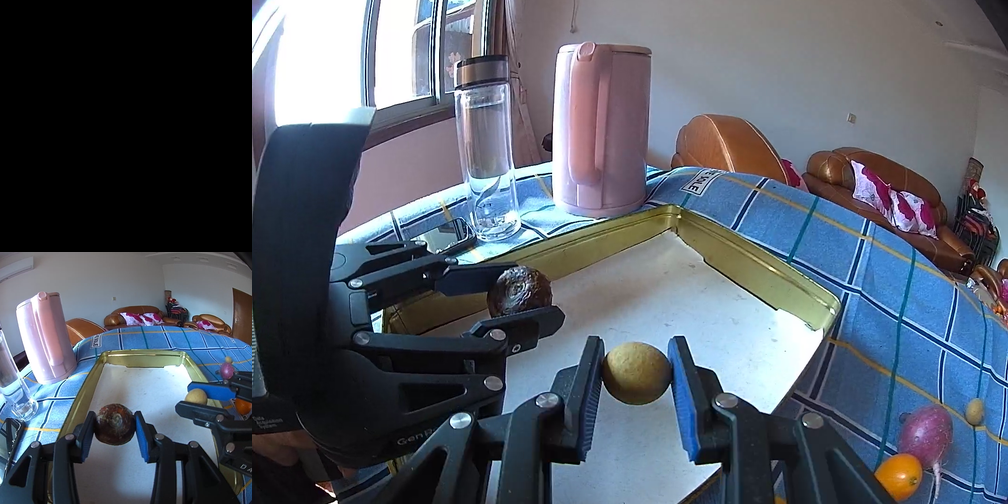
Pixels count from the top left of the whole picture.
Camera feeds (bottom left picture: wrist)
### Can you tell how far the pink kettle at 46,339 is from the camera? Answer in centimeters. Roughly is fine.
around 17 centimeters

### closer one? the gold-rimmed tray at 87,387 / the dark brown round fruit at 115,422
the dark brown round fruit

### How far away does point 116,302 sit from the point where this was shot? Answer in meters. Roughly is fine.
around 2.47 meters

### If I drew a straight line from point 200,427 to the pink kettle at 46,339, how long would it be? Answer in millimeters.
around 297 millimeters

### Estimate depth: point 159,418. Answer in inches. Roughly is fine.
around 7 inches

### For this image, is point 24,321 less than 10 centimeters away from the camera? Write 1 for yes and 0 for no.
0

